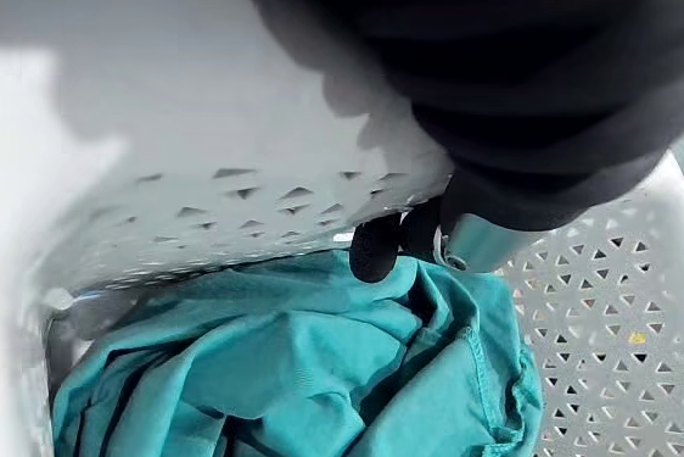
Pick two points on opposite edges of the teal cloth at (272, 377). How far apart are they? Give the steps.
Actual span ~ 21.4 cm
Edges: (67, 377), (538, 377)
Span in the image = 538 - 67 = 471 px
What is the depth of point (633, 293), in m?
0.183
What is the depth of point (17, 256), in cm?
5.2
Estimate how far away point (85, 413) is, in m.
0.128
